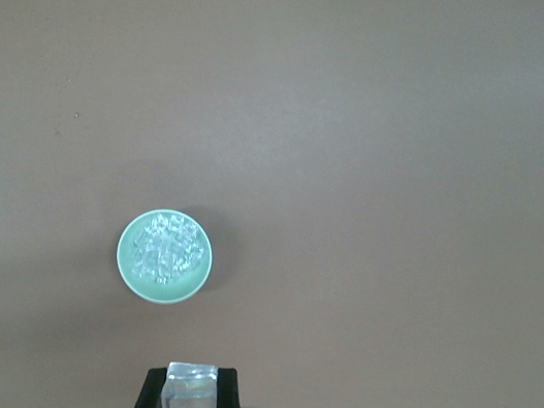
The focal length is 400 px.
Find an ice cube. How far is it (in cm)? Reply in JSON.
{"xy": [192, 407], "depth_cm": 15.7}
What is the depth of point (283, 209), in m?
0.608
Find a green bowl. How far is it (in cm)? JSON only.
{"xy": [166, 258], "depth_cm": 58.9}
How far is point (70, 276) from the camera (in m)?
0.621
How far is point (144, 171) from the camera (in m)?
0.598
